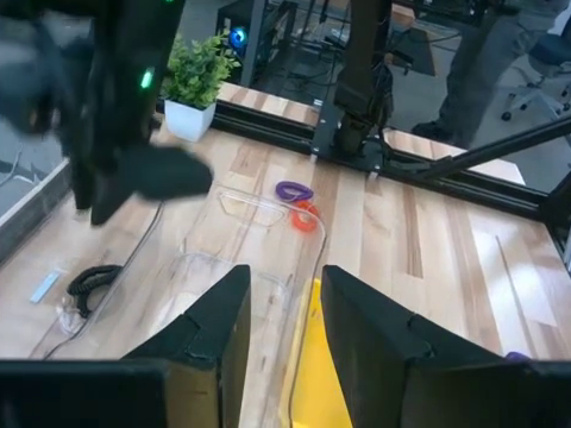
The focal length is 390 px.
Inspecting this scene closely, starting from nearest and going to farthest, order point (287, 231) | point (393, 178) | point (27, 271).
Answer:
point (27, 271) < point (287, 231) < point (393, 178)

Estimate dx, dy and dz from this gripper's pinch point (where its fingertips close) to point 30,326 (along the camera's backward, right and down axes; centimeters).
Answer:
(-24.7, -25.3, 9.1)

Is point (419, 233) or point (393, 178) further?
point (393, 178)

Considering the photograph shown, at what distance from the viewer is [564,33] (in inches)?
121.73

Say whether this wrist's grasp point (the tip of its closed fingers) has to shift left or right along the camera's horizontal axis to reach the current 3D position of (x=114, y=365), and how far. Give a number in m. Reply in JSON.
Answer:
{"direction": "left", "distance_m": 0.017}

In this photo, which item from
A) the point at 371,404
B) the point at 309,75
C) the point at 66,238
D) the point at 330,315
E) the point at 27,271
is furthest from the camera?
the point at 309,75

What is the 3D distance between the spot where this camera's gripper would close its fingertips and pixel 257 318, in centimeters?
33.3

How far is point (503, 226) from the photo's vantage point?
2.169 ft

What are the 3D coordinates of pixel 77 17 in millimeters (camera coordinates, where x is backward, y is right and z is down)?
(-230, -130, -124)

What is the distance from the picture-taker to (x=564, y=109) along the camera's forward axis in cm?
346.8

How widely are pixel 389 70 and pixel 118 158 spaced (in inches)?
18.43

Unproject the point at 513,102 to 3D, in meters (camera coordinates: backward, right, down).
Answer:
(-3.458, 1.944, -0.954)

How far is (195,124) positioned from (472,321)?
0.485 meters

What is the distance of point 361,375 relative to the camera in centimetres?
7.9

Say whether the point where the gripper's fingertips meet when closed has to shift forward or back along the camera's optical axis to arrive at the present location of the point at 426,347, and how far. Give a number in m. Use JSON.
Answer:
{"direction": "back", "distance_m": 0.046}

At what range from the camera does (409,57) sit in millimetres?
3505

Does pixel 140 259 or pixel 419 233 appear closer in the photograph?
pixel 140 259

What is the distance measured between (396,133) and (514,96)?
3.310m

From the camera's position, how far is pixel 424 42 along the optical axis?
384.8 centimetres

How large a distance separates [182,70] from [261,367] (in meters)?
0.428

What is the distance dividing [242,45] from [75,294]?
223.9 cm

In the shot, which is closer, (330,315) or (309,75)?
(330,315)

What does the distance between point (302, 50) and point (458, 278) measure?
271.8cm

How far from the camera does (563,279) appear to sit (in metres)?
0.594

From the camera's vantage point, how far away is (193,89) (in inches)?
22.45

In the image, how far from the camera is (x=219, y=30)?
2.417m

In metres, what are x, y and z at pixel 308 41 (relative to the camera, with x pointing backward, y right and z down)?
(-3.047, 0.175, -1.357)
